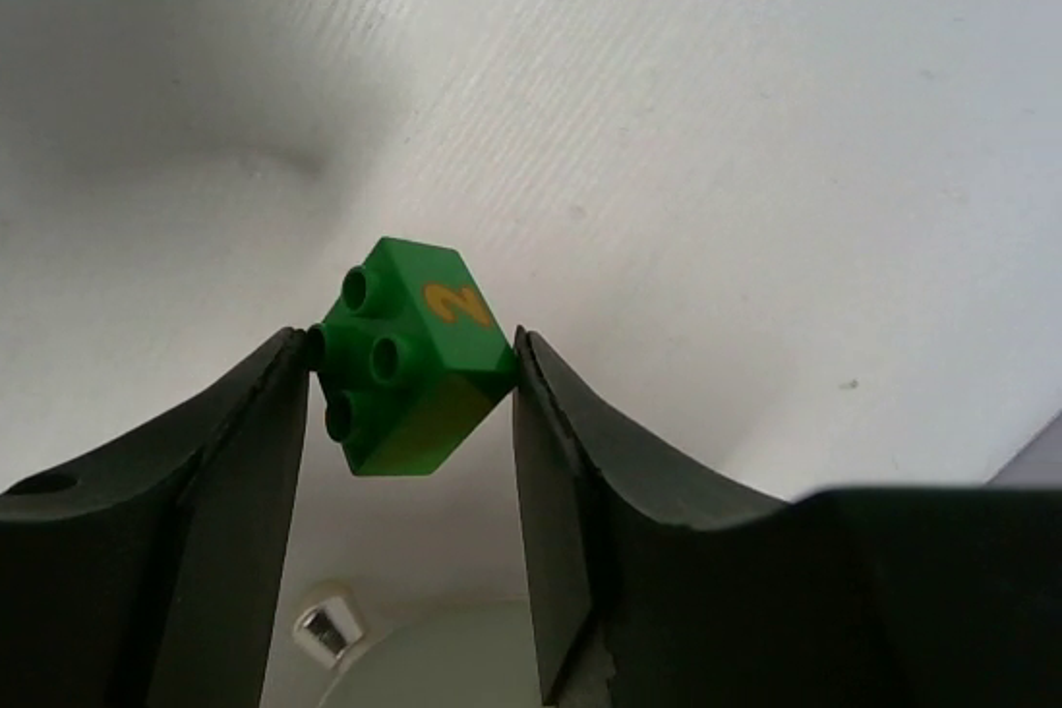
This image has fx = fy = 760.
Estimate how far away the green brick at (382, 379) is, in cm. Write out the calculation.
Real size: about 3.8 cm
Edges: (331, 434), (474, 285)
Size in pixels = sqrt((474 - 331)^2 + (434 - 285)^2) = 207 px
Depth = focal length * real size / size in pixels = 760 * 3.8 / 207 = 14.0 cm
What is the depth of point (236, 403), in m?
0.103
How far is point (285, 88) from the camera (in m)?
0.185
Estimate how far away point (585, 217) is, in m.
0.234
